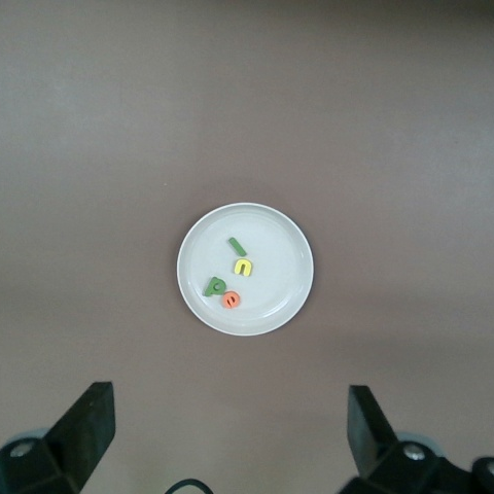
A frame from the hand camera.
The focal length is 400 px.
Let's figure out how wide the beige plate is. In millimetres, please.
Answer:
202 mm
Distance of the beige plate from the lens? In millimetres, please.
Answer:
601 mm
